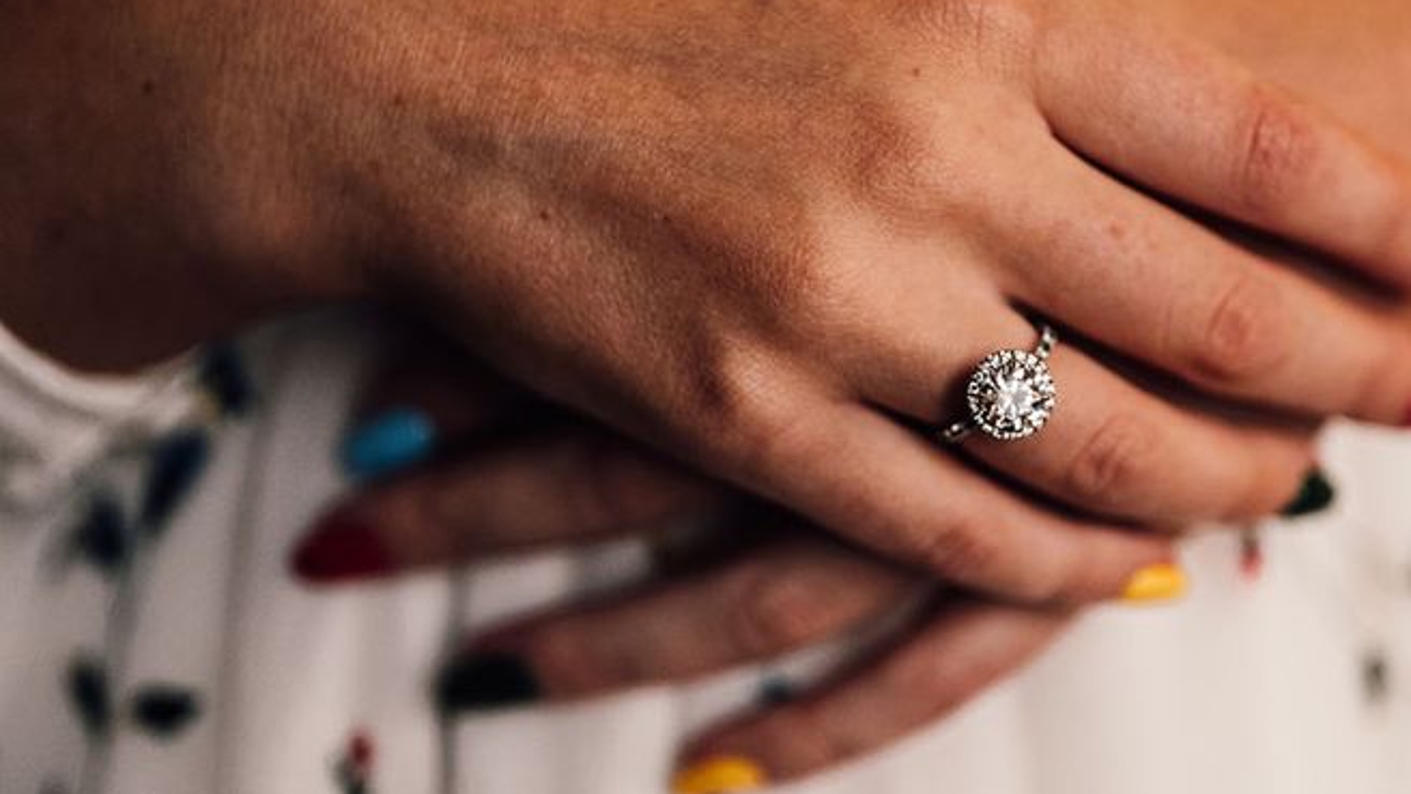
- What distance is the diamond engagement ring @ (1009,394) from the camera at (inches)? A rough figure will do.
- Roughly 10in.
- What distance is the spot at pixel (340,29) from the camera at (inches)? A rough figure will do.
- Roughly 10in.
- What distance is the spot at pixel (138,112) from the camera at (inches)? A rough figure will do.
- Roughly 11in.
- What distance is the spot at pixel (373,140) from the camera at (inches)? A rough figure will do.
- Roughly 10in.
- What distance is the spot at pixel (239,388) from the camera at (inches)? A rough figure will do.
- Roughly 12in.
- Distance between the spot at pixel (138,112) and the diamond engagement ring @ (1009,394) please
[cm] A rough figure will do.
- Just about 11cm.
